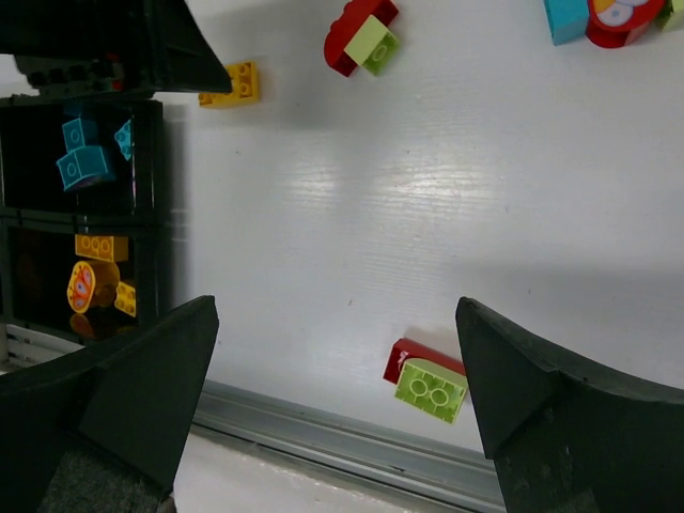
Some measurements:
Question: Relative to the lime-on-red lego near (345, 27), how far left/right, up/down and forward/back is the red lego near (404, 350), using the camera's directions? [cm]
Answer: right 4.6, down 24.5, forward 2.2

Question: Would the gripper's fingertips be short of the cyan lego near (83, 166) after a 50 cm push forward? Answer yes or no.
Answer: No

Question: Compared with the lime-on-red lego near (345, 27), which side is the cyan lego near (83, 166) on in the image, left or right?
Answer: left

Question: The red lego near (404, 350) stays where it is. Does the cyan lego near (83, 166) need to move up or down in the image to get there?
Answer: down

